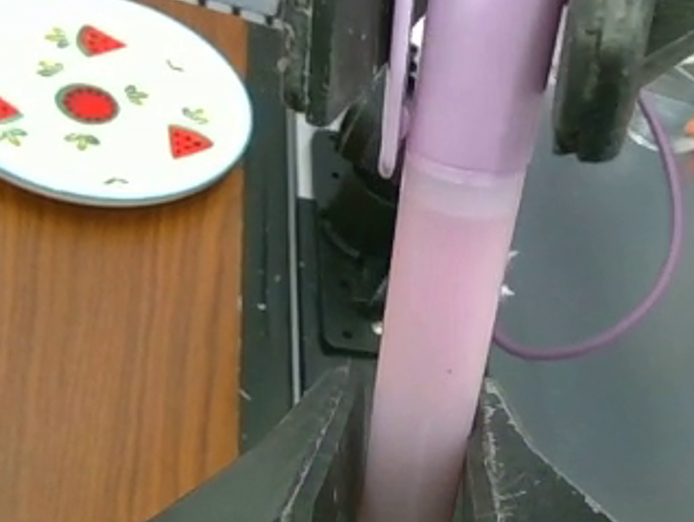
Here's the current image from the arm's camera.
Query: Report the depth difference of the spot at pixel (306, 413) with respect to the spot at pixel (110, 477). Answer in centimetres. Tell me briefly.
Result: Around -31.8 cm, I think.
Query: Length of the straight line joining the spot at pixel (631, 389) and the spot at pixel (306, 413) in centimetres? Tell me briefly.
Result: About 51.6 cm, straight-line.
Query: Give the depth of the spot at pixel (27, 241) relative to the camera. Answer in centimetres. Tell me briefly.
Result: I'd say 51.2 cm.
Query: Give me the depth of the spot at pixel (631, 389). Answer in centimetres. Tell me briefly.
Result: That's 58.6 cm.
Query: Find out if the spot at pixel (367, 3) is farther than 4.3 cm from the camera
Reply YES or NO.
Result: YES
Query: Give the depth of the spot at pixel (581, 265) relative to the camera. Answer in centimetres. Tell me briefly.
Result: About 66.0 cm.
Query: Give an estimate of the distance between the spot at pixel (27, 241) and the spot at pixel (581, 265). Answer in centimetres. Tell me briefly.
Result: Around 39.6 cm, point to point.
